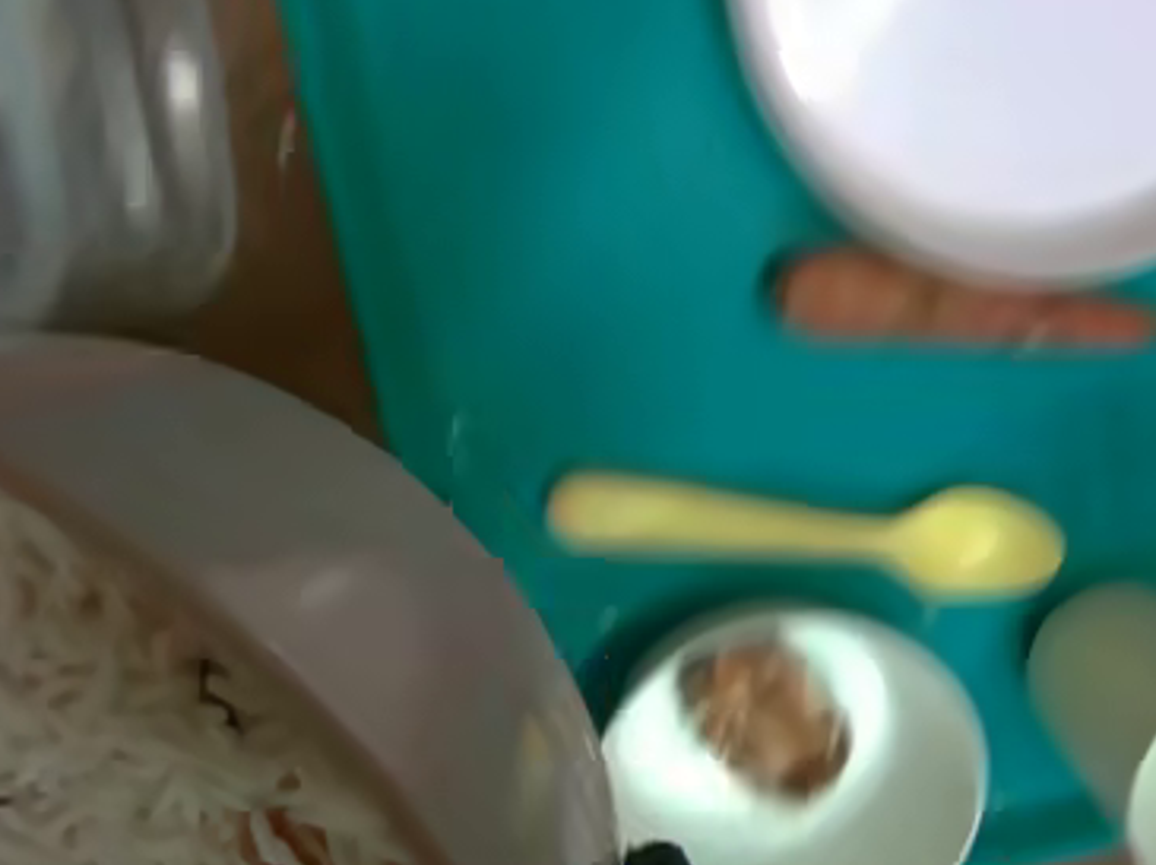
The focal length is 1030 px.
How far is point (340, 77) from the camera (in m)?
0.278
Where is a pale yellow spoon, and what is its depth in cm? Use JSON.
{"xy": [973, 546], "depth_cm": 31.9}
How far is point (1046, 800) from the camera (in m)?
0.362
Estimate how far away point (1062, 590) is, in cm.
33.9
